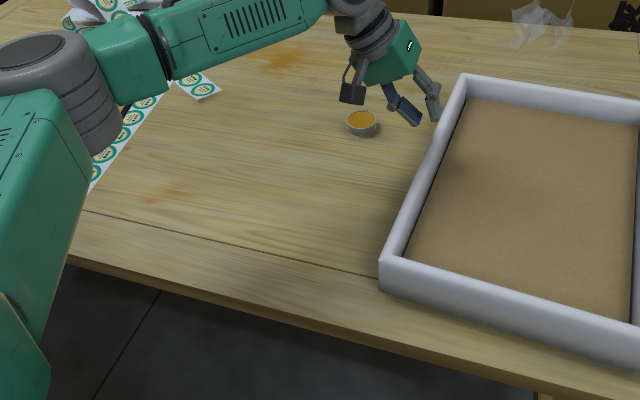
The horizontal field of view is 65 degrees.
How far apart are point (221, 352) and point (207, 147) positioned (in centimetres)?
76.4

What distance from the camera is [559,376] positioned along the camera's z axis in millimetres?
561

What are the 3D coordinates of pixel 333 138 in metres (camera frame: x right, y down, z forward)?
(0.023, -0.106, 0.870)

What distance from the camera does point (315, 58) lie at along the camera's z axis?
3.443 feet

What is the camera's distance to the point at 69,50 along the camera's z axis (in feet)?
1.41

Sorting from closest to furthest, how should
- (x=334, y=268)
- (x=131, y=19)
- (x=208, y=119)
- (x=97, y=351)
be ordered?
1. (x=131, y=19)
2. (x=334, y=268)
3. (x=208, y=119)
4. (x=97, y=351)

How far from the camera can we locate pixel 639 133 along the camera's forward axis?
77.2 centimetres

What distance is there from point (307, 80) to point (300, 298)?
49.8 cm

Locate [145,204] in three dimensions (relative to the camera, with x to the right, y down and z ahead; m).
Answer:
(-0.275, 0.007, 0.797)

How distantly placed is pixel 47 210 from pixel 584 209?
62.9 centimetres

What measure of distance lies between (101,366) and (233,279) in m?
0.97

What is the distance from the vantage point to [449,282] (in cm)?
57.8

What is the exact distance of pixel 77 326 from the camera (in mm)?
1528

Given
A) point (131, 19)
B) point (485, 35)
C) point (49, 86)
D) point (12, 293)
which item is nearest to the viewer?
point (12, 293)

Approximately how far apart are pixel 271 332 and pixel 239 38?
3.553 ft

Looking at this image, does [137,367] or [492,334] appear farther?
[137,367]

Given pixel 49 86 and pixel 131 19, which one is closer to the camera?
pixel 49 86

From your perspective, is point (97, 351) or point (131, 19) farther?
point (97, 351)

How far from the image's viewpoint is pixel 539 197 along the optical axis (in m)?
0.69

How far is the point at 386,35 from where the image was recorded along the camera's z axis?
0.61 meters

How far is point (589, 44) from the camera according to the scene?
3.289 ft

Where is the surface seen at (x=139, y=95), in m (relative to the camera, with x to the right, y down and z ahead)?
(-0.178, -0.103, 0.499)

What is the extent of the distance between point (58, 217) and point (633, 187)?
2.291ft
